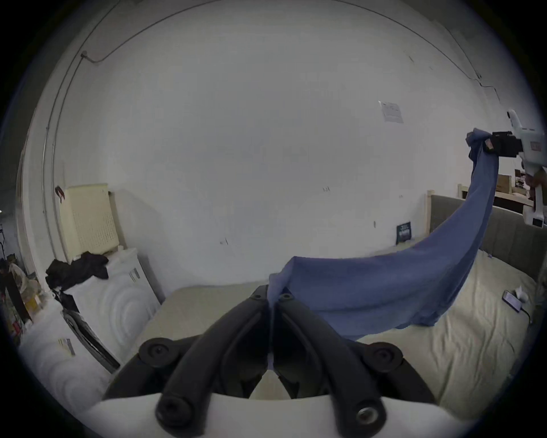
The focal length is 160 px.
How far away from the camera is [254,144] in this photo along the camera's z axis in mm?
818

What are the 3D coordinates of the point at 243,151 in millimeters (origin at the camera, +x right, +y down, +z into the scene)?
(-164, -370, 823)

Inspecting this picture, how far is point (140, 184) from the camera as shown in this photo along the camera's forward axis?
808mm

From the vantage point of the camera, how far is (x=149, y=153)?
2.538 feet

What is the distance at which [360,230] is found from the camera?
0.955 meters

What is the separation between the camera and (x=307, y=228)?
0.927 meters

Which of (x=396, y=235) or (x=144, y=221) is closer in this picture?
(x=144, y=221)

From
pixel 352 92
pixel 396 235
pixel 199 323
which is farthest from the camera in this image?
pixel 396 235

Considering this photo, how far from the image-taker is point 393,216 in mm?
956

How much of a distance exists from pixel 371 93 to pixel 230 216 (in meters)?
1.286

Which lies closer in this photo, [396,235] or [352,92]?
[352,92]

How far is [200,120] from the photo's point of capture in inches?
30.07

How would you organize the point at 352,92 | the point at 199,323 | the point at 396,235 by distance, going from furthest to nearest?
the point at 396,235
the point at 352,92
the point at 199,323

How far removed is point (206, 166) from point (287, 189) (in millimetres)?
474

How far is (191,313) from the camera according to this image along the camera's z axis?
656 mm

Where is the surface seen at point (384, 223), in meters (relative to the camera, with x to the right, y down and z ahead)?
(0.771, 0.030, 0.962)

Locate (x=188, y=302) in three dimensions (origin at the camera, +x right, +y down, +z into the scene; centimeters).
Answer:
(-47.6, 46.1, 74.2)

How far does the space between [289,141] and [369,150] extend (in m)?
0.527

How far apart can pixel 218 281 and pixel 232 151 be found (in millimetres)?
795

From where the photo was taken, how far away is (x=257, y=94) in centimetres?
75.4

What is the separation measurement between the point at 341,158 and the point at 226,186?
68.3 centimetres

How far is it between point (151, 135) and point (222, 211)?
71.0 cm
